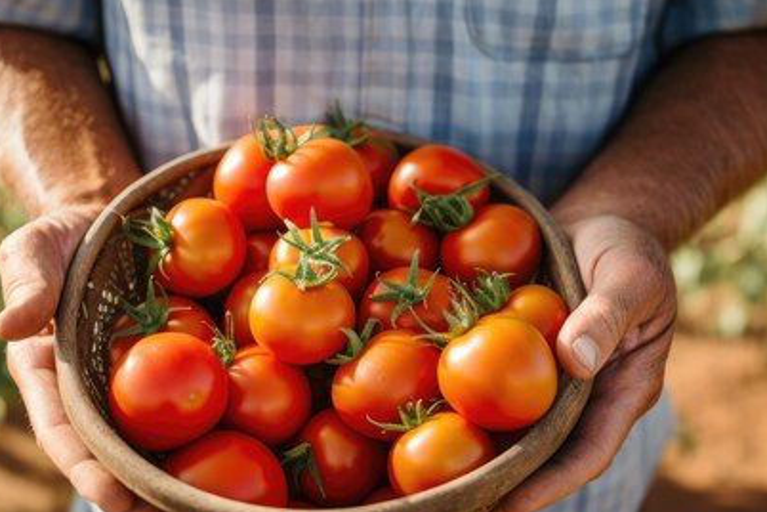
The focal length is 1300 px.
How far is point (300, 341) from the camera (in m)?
0.77
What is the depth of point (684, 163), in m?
0.89
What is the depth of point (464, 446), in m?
0.72
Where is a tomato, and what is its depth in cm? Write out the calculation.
Position in the image: (231, 469)
Endpoints: (170, 455), (285, 484)
Size in the image = sqrt((285 - 170)**2 + (484 - 455)**2) = 119 px
Real size ~ 6.6 cm
Depth = focal length * real size / size in the image = 1300 * 6.6 / 119 = 72.1 cm
